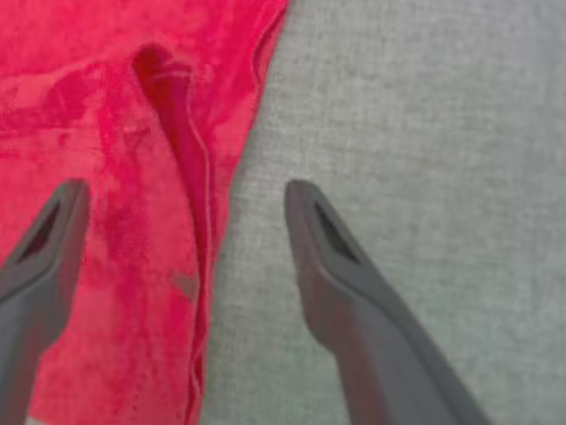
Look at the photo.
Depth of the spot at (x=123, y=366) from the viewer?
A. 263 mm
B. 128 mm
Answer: B. 128 mm
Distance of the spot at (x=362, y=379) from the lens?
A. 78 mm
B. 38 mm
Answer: A. 78 mm
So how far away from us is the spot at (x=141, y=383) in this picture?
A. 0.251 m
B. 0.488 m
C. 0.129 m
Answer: C. 0.129 m
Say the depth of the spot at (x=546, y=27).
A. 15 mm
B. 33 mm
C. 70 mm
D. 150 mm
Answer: D. 150 mm
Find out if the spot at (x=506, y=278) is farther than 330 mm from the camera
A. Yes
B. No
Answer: B. No
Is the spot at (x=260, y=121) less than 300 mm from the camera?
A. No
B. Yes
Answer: B. Yes
